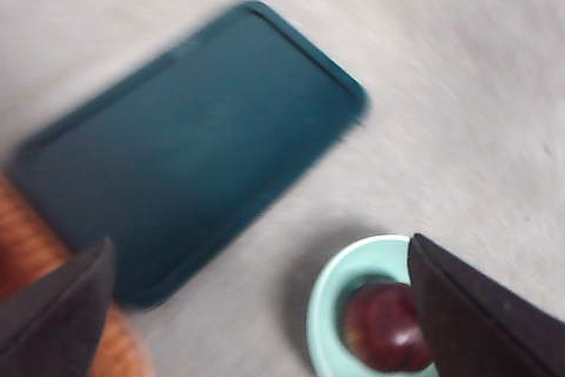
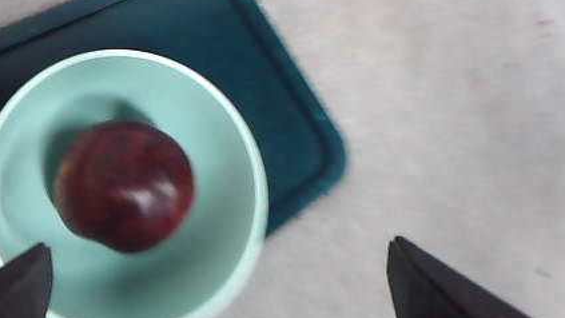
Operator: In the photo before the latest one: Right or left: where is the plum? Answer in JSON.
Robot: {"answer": "right"}
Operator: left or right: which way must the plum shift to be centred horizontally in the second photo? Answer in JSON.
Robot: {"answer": "right"}
